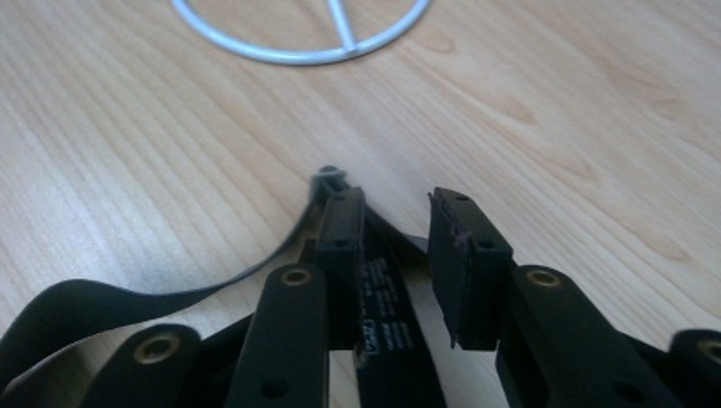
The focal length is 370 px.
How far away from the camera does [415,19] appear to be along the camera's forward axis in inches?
7.13

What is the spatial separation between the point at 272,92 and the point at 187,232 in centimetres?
7.0

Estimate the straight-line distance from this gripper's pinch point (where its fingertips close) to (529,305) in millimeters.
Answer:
55

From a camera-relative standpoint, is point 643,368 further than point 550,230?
No

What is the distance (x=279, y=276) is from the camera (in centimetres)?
7.1

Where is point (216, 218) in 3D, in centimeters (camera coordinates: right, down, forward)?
(-5.5, 0.6, 14.3)

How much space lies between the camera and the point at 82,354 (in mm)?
107

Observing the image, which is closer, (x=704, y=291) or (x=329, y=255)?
(x=329, y=255)

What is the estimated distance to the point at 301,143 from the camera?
156 millimetres

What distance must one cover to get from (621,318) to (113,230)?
198mm

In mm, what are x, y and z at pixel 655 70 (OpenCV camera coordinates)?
(149, -67, 185)

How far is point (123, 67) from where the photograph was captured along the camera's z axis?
162 millimetres

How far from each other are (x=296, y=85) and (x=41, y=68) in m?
0.109

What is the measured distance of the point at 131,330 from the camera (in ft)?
0.357

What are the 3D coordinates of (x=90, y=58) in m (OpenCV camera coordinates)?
(-0.119, -0.064, 0.162)

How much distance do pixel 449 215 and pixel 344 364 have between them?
0.218ft

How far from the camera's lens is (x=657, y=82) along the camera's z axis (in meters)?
0.183

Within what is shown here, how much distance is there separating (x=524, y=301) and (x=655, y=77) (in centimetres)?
18.7

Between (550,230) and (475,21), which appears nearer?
(550,230)

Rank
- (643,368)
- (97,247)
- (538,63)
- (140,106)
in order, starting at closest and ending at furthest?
(643,368), (97,247), (140,106), (538,63)

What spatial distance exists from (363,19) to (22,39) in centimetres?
15.3

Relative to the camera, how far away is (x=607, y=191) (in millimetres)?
161

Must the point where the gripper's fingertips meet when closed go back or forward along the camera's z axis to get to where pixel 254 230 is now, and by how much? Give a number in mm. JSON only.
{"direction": "forward", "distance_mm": 30}

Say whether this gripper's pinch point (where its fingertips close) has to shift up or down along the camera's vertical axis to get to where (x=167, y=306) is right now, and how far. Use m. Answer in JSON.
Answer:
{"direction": "down", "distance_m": 0.023}

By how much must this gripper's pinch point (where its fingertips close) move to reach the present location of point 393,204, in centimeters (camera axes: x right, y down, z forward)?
(0.5, -0.6, 3.8)

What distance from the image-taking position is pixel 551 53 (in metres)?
0.183

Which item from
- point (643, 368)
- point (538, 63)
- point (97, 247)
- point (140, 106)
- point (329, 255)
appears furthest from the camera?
point (538, 63)
